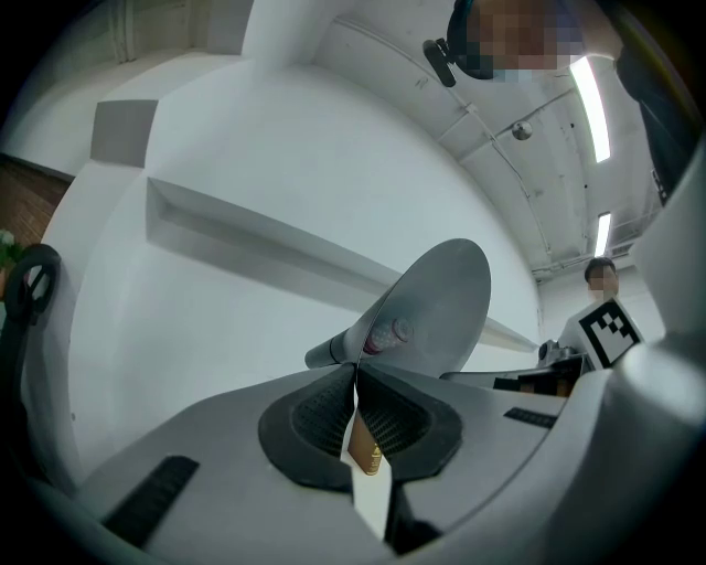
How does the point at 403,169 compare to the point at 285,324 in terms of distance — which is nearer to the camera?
the point at 285,324

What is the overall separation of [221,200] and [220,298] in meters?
0.30

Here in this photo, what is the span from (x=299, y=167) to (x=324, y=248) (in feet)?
1.00

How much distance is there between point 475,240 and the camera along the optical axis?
1042mm

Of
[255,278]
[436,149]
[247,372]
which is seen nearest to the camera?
[247,372]

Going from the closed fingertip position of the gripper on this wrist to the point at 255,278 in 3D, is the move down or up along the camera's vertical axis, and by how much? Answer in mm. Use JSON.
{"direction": "up", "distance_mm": 67}

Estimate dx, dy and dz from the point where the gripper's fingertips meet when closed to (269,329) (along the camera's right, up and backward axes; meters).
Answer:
(-0.283, -0.101, -0.394)

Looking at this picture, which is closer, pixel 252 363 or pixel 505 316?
pixel 252 363

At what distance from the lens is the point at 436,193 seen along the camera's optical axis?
0.90 meters

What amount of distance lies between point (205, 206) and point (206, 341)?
42.2 cm

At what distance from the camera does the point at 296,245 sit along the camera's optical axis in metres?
0.56

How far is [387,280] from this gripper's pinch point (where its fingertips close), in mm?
611

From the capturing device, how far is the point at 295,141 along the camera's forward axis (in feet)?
1.67

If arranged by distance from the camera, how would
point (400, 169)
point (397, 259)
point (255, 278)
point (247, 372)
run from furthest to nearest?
point (400, 169)
point (397, 259)
point (255, 278)
point (247, 372)

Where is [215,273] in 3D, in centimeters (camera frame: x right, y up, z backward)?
(-45.4, 3.1, -45.9)

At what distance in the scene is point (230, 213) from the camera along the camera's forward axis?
0.42 meters

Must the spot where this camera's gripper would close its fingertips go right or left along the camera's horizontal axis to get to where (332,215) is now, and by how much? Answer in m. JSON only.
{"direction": "left", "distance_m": 0.074}

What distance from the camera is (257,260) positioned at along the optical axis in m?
0.53

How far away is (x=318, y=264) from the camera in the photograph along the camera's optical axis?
0.64m

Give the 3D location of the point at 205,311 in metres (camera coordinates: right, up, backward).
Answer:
(-0.463, -0.092, -0.418)

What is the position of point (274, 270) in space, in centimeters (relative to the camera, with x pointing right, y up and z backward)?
(-28.0, 4.1, -55.5)

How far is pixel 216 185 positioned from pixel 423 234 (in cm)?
79.3

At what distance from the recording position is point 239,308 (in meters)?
0.47

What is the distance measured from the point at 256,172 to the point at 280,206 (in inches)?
5.98

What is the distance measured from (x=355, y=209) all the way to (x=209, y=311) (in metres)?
0.60

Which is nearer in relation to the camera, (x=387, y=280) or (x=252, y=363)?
(x=252, y=363)

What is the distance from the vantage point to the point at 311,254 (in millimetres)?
612
